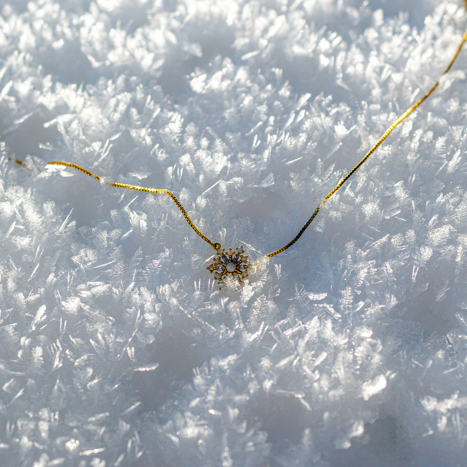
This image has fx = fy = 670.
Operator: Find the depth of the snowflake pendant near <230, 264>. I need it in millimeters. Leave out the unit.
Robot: 171
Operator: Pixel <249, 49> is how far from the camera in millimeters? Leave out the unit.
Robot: 205
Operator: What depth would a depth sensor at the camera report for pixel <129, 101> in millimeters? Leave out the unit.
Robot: 196
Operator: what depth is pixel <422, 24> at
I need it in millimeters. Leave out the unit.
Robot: 210
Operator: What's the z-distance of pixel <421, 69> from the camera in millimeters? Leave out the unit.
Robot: 200
